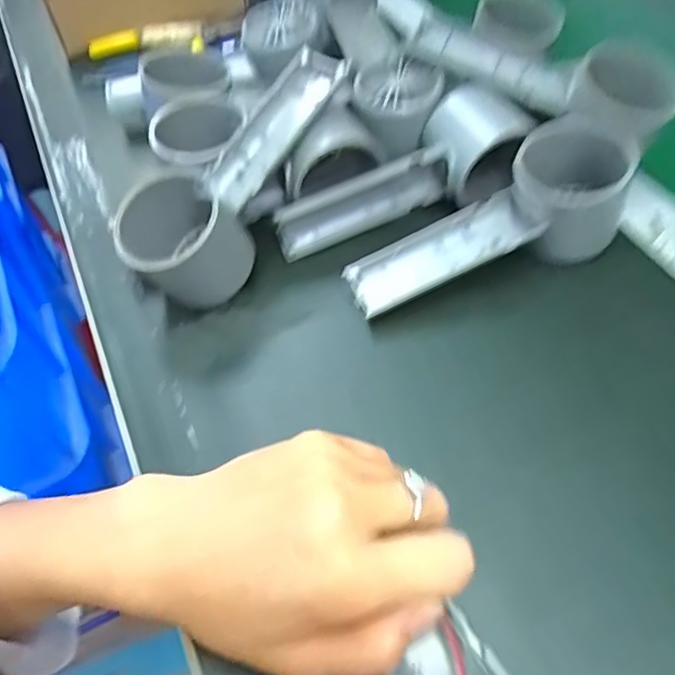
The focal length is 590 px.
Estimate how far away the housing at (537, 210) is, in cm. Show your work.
Edge pixels: (366, 319), (624, 131)
Actual size ≈ 17.5 cm
Apparent size = √((624 − 366)² + (319 − 131)²) = 319 px
Distance from the camera = focal length × actual size / apparent size = 590 × 17.5 / 319 = 32.4 cm
